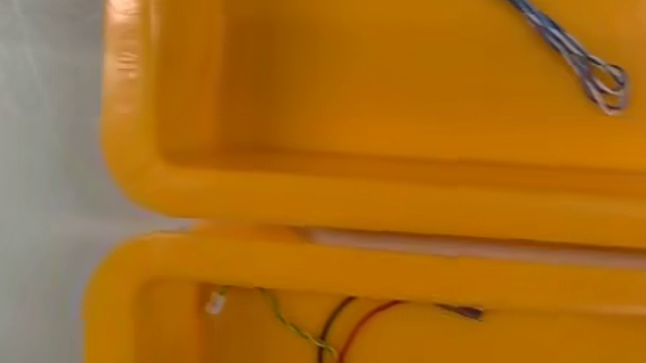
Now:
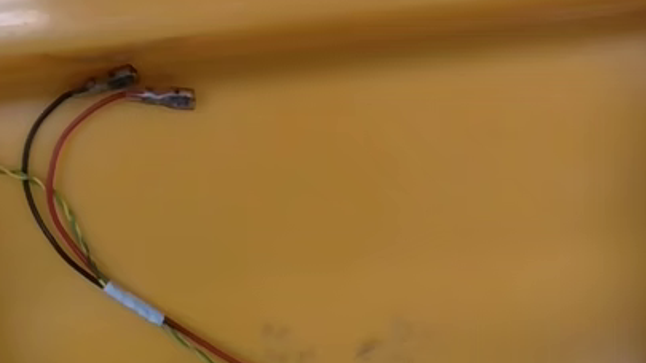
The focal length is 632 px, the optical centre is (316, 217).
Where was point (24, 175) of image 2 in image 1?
[322, 343]
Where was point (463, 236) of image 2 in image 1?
out of view
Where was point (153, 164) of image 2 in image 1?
[433, 357]
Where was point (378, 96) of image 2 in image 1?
[638, 341]
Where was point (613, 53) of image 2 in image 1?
out of view
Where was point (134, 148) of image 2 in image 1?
[421, 341]
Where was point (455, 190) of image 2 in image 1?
out of view
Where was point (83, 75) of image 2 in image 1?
hidden
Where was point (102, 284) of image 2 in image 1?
out of view
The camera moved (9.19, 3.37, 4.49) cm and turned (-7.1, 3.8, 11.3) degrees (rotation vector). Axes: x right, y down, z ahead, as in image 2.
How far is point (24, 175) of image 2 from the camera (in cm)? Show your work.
Same point in image 1: (322, 343)
Lens distortion: small
Corrected for the turn = (322, 343) rotated by (7.1, -3.8, -11.3) degrees = (297, 264)
Shift in x = 297 - 24 = 273 px
Pixels from centre = 297 - 316 = -19 px
Depth = (focal length · move right - pixels from centre · move ahead) / shift = (632 · 9.19 - (-19) · 4.49) / 273 = (5808.08 - (-85.31)) / 273 = 5893.39 / 273 = 21.6 cm
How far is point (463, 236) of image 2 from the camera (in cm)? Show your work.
Same point in image 1: out of view, so can't triangulate
Depth ≈ 22.0 cm
